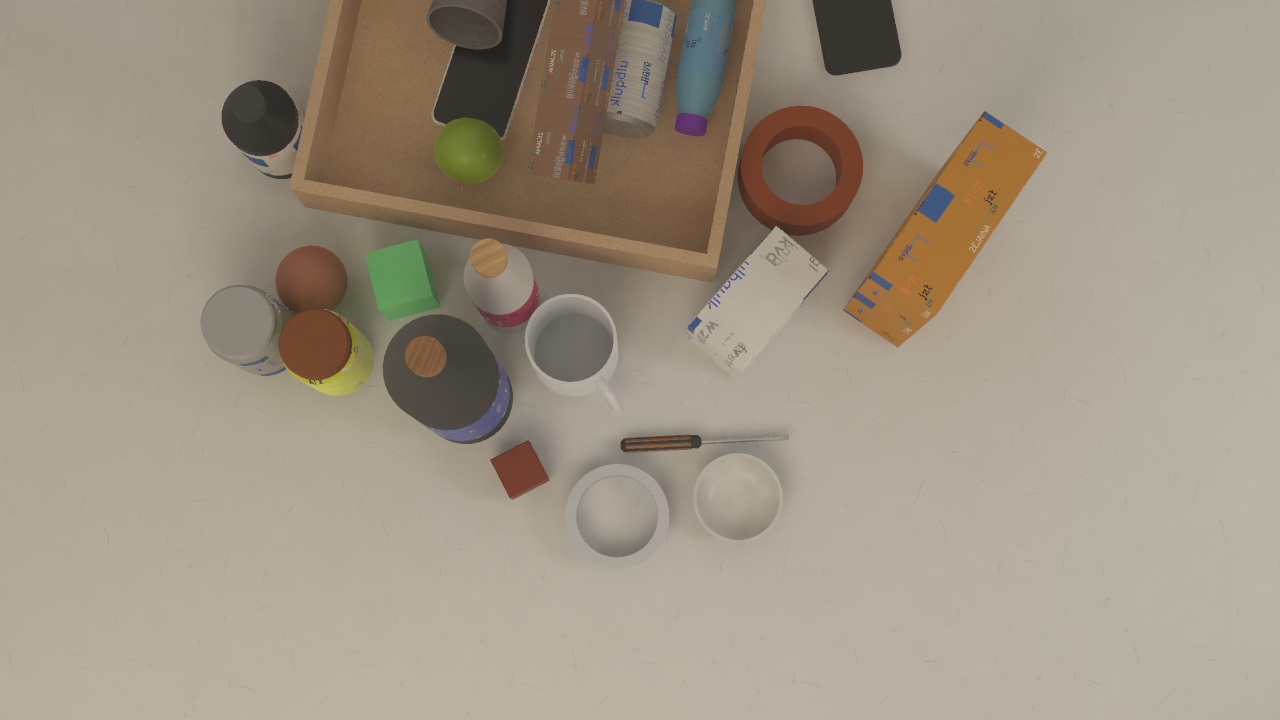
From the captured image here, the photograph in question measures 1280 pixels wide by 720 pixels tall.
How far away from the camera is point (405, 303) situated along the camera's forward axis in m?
1.499

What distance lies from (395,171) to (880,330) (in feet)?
1.605

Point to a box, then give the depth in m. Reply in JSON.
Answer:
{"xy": [756, 302], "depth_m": 1.485}

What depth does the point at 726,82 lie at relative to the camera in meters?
1.588

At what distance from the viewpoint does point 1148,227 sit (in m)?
1.573

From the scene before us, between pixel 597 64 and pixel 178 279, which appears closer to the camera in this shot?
pixel 597 64

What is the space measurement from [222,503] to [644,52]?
0.580 m

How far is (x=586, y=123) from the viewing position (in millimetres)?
1461

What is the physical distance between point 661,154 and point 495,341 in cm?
24.2

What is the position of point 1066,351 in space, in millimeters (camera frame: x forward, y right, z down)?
(1558, 407, -8)

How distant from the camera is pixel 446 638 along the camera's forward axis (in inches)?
59.93

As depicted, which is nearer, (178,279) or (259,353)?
(259,353)

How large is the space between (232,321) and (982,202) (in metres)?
0.658

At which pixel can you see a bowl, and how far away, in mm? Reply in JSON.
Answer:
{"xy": [738, 498], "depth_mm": 1535}

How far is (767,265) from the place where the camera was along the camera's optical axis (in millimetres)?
1489

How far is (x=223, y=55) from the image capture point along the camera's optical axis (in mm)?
1593

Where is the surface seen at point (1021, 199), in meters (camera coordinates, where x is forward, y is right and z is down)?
(1.576, 0.368, -0.155)

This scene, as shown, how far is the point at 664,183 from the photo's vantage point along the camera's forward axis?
5.167 feet
